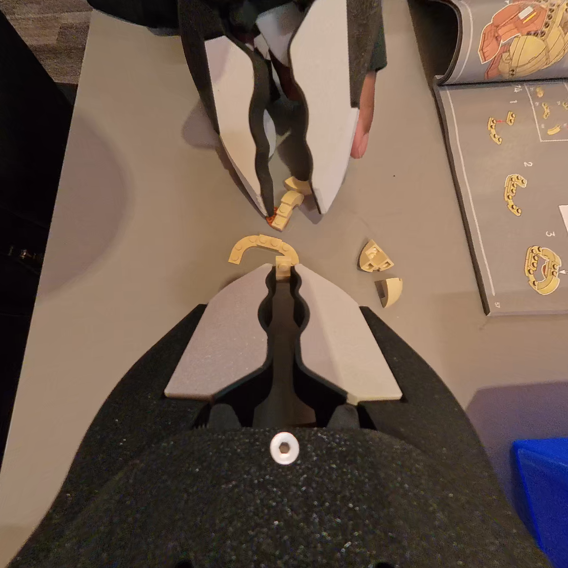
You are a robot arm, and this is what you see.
<question>Can you tell me whether the small tan brick at <282, 270> or the point at <175, 10> is closer to the camera?</question>
<answer>Going with the small tan brick at <282, 270>.</answer>
<question>What distance separates the tan U-shaped plate at <261, 244> from the camera? Roughly is fine.</question>
<answer>Close to 16 cm.</answer>
<question>I need the actual distance from the point at <121, 140> to the small tan brick at <282, 270>, not the on-screen one. Roughly is fine.</question>
<answer>17 cm or so.</answer>
